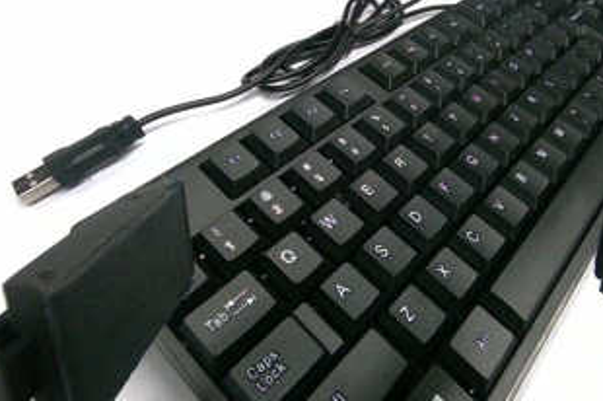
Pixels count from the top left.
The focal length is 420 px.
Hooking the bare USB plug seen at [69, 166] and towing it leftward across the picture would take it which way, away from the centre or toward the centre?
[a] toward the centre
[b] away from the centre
b
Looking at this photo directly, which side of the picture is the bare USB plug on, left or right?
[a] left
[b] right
a
